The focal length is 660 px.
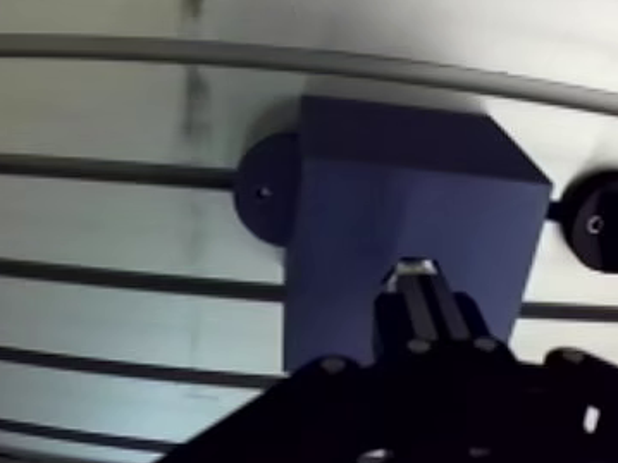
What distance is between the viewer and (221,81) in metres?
0.241

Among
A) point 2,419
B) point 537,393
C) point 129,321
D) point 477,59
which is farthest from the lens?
point 2,419

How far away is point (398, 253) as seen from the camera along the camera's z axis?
0.639 feet

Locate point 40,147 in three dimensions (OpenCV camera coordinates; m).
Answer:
(-0.108, -0.034, 0.249)

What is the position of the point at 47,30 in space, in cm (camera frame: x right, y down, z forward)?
(-9.9, -7.7, 22.9)

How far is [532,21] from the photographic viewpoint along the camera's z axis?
9.16 inches

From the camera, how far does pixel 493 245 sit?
0.636 feet

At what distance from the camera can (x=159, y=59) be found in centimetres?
23.9

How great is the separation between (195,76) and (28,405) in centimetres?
19.3

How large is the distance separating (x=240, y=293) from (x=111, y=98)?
100 mm

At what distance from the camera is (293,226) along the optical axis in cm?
19.4

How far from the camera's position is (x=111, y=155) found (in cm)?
25.2

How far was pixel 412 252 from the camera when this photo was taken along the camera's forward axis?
19.5cm

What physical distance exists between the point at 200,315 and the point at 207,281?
0.016m

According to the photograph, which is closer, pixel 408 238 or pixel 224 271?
pixel 408 238

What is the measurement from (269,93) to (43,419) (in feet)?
0.675

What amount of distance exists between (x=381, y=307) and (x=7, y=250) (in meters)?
0.183

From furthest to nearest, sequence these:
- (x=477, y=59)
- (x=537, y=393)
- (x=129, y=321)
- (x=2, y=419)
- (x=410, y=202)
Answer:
1. (x=2, y=419)
2. (x=129, y=321)
3. (x=477, y=59)
4. (x=410, y=202)
5. (x=537, y=393)

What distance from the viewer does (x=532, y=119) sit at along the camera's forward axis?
0.251 metres

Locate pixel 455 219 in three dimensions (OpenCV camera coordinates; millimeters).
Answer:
(43, -4, 190)

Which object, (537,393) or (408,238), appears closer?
(537,393)

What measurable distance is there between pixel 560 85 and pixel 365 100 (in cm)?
8.2

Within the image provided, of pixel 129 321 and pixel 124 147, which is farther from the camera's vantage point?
pixel 129 321
